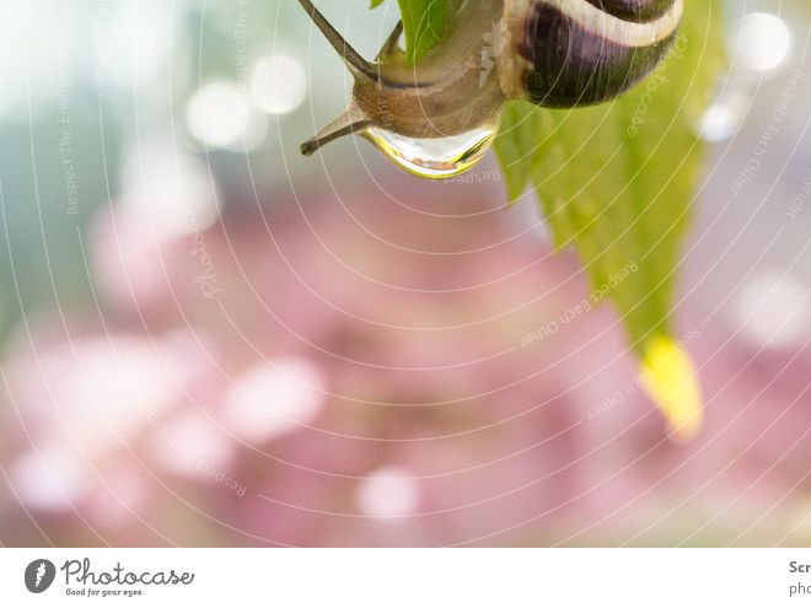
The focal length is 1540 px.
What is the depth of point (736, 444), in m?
0.159
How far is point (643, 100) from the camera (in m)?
0.123
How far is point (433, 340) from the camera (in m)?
0.151
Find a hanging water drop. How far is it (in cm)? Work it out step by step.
Position in the image: (433, 150)
Opposite edges: (361, 135), (485, 151)
Span in pixels = √((485 − 361)² + (151 − 135)²) = 125 px
Physical span ≈ 1.0 cm
Distance = focal length × physical span / span in pixels = 1540 × 1.0 / 125 = 12.3 cm
